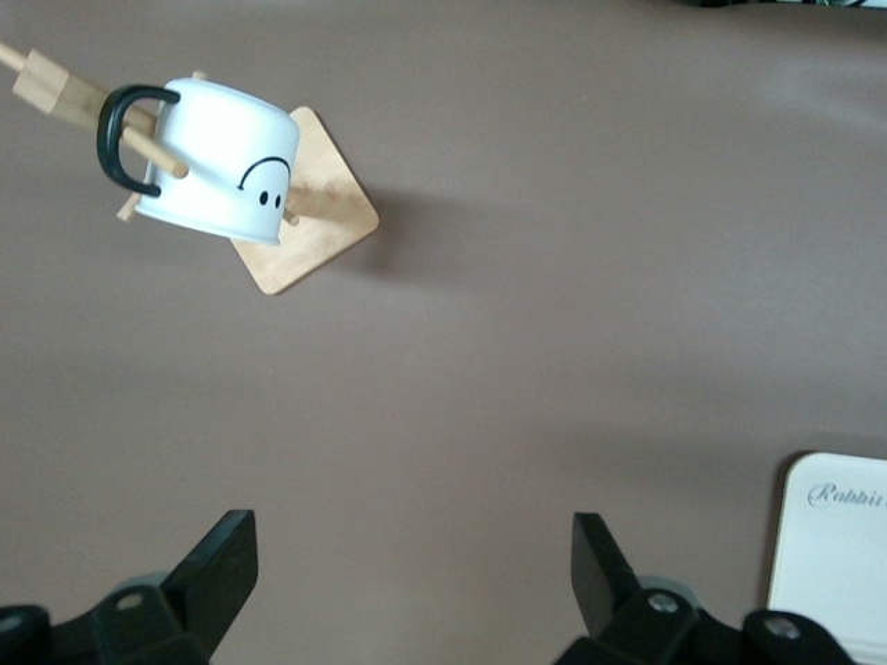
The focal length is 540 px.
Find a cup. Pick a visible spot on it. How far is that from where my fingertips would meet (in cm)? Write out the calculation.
Where the fingertips would meet: pixel (414, 541), depth ≈ 16.4 cm
Cup: pixel (236, 142), depth ≈ 33.2 cm
Ahead = object depth − fingertip depth = 33.2 − 16.4 = 16.8 cm
Right of the fingertips ≈ -12.1 cm
Down from the fingertips ≈ -18.4 cm
Total distance = √(ahead² + right² + down²) = √(16.8² + (-12.1)² + (-18.4)²) = 27.7 cm
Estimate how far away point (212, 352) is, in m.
0.638
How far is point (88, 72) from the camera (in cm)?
63.5
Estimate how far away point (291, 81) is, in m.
0.609
